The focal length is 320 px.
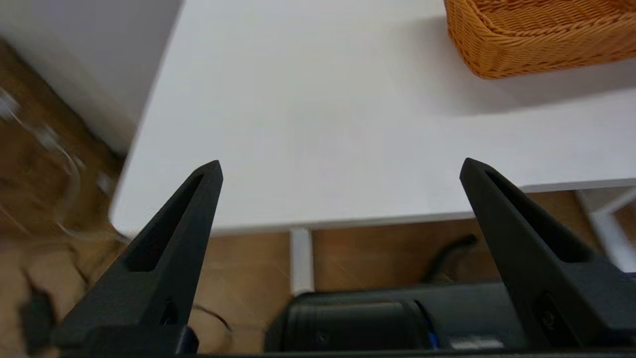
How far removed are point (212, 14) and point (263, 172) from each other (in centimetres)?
33.8

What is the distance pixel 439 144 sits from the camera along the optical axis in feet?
1.21

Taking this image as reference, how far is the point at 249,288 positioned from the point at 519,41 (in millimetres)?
892

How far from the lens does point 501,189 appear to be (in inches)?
4.09

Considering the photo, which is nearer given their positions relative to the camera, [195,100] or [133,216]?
[133,216]

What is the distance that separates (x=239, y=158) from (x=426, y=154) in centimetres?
21.5

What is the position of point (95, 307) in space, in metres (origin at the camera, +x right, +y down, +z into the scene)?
(-0.046, 0.025, 0.064)

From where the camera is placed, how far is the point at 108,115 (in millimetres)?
1050

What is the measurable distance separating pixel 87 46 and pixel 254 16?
0.57 meters

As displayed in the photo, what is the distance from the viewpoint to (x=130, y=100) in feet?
3.21

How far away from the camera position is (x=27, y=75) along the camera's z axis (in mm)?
886

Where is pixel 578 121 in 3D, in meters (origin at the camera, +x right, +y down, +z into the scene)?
(0.300, -0.073, 0.372)

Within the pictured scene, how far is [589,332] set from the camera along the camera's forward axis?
64 millimetres

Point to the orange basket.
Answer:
(536, 37)

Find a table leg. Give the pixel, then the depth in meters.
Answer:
(302,258), 0.949 meters

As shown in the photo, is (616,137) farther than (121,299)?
Yes

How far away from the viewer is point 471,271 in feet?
2.90

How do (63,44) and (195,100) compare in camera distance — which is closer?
(195,100)

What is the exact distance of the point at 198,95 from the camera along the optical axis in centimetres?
43.6
